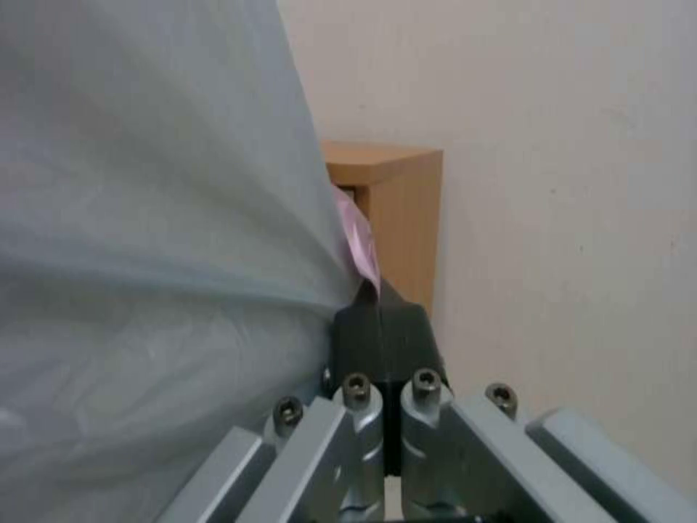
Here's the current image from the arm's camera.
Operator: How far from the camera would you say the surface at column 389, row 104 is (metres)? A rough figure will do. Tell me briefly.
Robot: About 0.61 m from the camera.
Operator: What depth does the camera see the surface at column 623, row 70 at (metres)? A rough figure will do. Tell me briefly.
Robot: Estimated at 0.48 m.
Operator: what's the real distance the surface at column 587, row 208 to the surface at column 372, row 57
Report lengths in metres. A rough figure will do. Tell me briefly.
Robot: Just about 0.39 m.
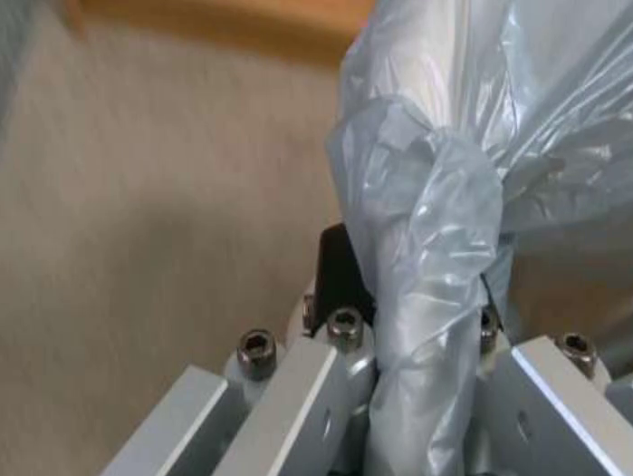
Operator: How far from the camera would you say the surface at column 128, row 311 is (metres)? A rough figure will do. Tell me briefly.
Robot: About 0.38 m from the camera.
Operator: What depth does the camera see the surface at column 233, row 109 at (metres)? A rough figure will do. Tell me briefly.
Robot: Estimated at 0.45 m.
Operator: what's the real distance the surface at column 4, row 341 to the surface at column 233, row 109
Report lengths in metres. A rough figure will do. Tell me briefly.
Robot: Just about 0.24 m.
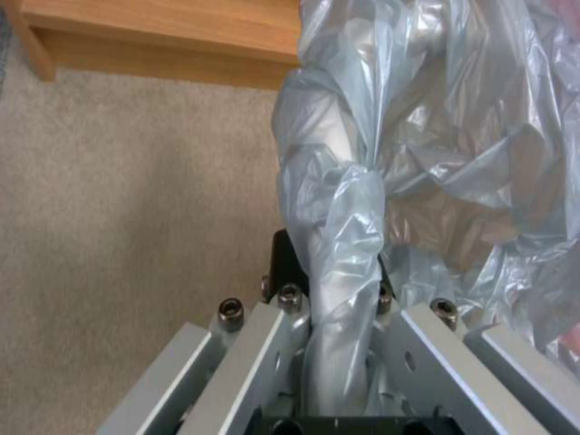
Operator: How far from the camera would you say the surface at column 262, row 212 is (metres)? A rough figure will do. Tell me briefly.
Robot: About 0.36 m from the camera.
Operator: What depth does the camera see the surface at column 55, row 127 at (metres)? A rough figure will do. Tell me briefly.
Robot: Estimated at 0.31 m.
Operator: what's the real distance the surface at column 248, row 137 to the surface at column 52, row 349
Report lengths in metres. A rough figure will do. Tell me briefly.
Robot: Just about 0.26 m.
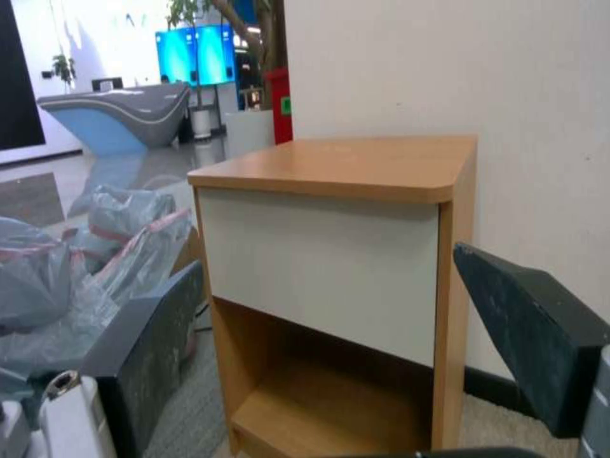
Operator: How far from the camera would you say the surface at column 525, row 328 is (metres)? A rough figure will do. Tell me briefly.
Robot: About 0.09 m from the camera.
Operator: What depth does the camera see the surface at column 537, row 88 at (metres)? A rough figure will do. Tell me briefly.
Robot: Estimated at 0.53 m.
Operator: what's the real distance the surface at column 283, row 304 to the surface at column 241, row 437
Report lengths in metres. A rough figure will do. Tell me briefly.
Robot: Just about 0.31 m.
